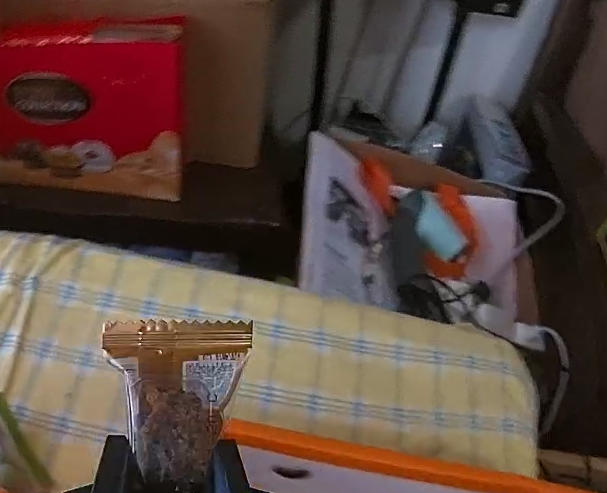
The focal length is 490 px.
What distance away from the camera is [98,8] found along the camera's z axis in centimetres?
51.6

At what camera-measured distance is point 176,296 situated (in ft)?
1.07

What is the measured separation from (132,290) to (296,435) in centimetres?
17.6

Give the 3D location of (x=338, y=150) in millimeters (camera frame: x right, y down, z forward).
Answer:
(54, -138, 696)

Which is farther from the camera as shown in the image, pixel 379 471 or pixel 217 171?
pixel 217 171

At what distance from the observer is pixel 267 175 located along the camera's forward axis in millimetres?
722

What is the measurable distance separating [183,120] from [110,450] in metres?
0.54

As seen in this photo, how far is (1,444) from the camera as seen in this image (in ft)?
0.70

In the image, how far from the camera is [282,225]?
2.168 ft

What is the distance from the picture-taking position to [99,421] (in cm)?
25.5

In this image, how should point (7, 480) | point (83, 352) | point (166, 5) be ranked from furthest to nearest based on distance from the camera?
point (166, 5) > point (83, 352) > point (7, 480)

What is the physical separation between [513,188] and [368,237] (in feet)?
1.04

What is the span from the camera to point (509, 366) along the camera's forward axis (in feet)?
1.15

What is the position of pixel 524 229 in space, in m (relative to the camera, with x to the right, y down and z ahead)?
(0.361, -0.040, 0.731)

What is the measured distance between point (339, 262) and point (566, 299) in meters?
0.31

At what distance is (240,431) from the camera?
19.5 cm

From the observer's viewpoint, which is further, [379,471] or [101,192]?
[101,192]
